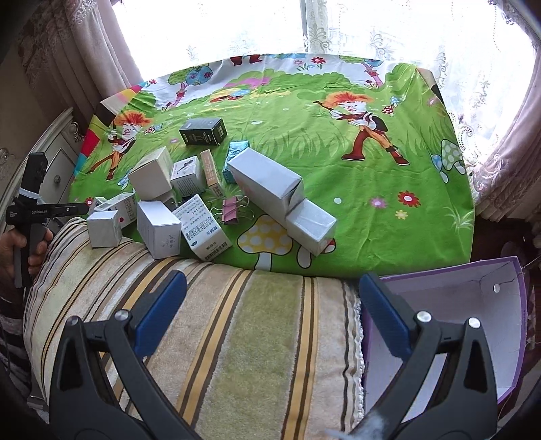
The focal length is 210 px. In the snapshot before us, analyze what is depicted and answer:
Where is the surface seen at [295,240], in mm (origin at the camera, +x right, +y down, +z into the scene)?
(24, 34, 239)

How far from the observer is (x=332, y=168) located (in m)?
0.29

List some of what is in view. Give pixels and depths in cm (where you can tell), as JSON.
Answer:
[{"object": "green cartoon cloth", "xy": [372, 163], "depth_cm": 29.2}, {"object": "purple box", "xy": [473, 304]}, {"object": "striped cushion", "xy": [236, 321], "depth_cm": 13.8}]

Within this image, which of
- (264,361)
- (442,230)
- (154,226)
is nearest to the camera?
(264,361)

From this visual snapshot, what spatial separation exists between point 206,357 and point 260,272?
0.11 meters

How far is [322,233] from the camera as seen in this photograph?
197 millimetres

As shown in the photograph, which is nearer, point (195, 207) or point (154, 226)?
point (154, 226)

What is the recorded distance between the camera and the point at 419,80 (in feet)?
0.94

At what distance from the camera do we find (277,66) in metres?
0.52

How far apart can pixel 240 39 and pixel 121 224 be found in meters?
0.66

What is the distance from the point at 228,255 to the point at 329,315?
13.4 cm

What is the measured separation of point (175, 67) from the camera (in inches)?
22.42

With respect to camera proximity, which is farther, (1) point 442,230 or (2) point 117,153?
(2) point 117,153

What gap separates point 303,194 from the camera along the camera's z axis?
216 mm

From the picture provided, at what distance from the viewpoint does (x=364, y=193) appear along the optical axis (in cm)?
26.3

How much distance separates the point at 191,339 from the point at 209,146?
1.082 ft

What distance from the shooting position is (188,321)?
131 mm

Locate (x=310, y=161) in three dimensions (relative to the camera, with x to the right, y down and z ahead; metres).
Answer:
(0.056, -0.074, 0.307)
